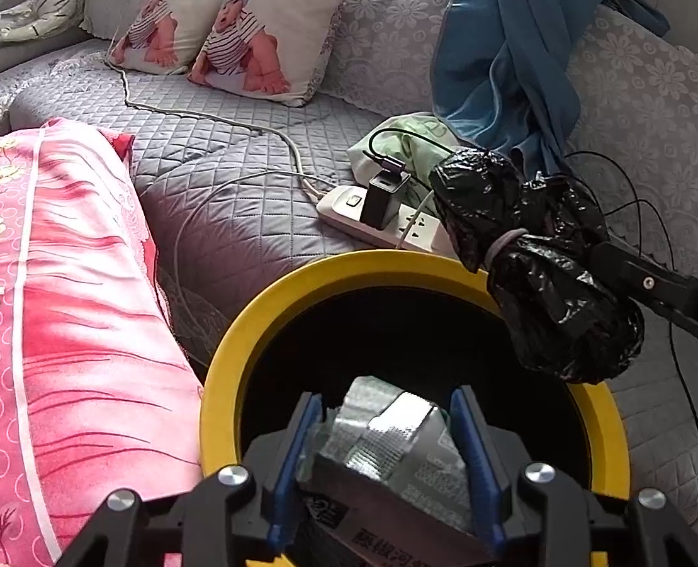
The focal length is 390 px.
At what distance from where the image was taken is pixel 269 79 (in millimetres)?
786

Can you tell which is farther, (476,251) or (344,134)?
(344,134)

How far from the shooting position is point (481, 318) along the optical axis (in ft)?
0.97

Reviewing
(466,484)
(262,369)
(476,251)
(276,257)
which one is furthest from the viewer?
(276,257)

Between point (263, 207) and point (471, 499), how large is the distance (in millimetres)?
445

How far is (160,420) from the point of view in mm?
184

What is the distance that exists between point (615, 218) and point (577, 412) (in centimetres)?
63.5

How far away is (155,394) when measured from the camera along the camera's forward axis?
0.20m

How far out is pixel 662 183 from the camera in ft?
1.95

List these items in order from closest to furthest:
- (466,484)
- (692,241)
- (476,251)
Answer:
(466,484) → (476,251) → (692,241)

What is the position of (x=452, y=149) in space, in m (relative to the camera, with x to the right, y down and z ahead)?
(0.149, -0.201, 0.537)

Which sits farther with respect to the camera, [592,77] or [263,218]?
[592,77]

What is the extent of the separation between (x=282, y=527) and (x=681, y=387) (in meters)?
0.58

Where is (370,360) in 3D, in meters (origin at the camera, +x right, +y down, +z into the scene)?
(0.017, 0.061, 0.306)

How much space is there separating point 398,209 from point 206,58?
74.7cm

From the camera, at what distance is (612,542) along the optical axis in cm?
5.5

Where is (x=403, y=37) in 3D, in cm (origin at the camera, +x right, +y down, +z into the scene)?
(11.3, -57.9, 76.9)

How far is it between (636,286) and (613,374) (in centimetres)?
4.0

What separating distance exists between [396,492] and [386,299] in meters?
0.21

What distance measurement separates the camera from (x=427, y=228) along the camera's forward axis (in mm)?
466

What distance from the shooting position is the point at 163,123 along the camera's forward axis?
0.64 metres

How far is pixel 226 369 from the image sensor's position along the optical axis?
0.20 m

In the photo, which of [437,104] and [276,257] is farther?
[437,104]
